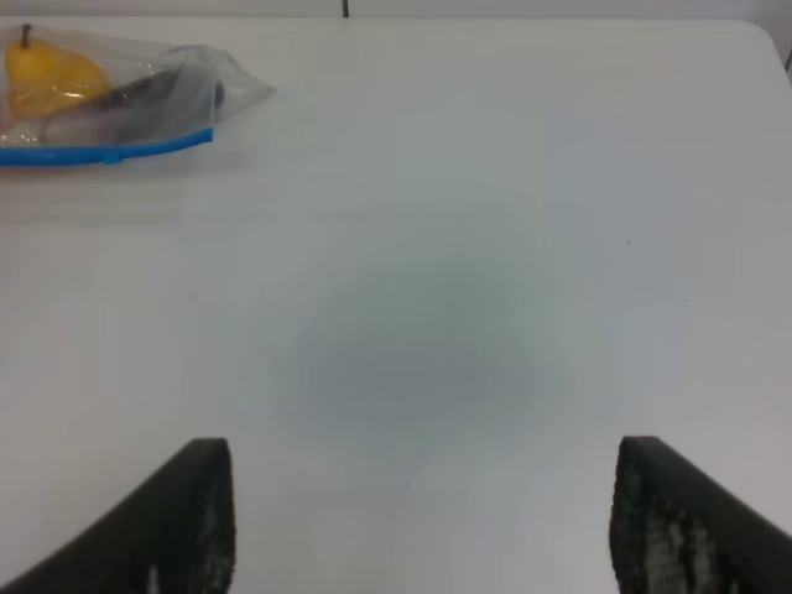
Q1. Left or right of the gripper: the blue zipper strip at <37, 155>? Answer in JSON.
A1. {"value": "left"}

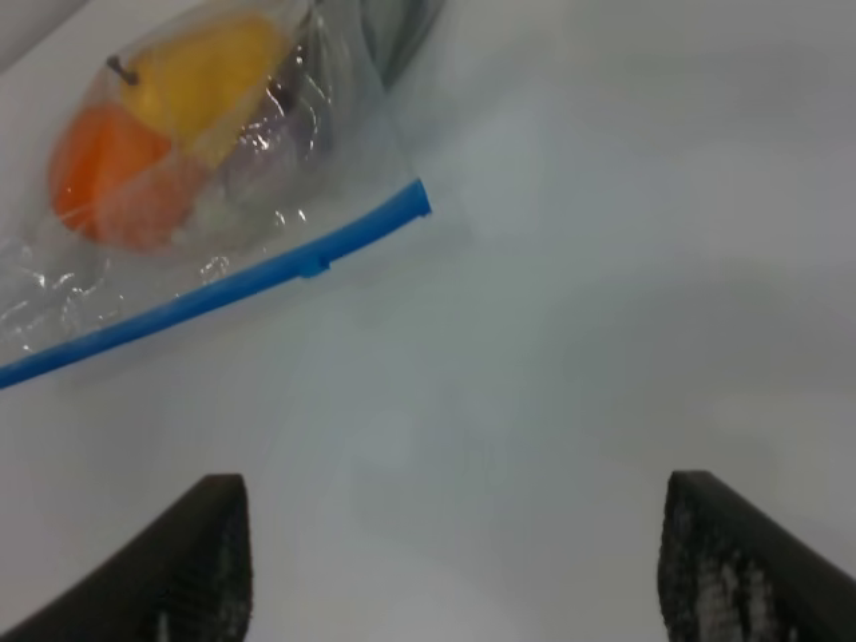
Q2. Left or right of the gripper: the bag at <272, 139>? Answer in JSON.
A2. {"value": "left"}

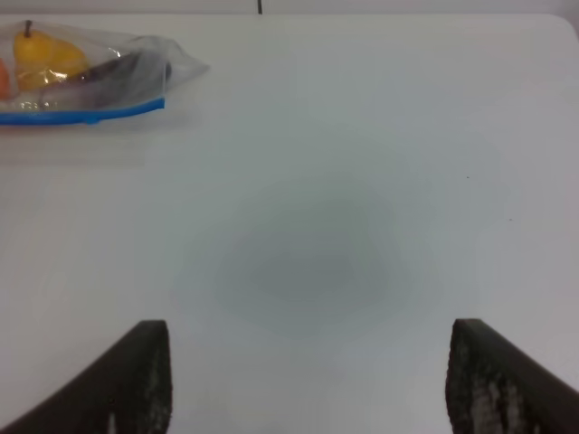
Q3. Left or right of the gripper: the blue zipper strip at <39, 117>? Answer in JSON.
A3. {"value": "left"}

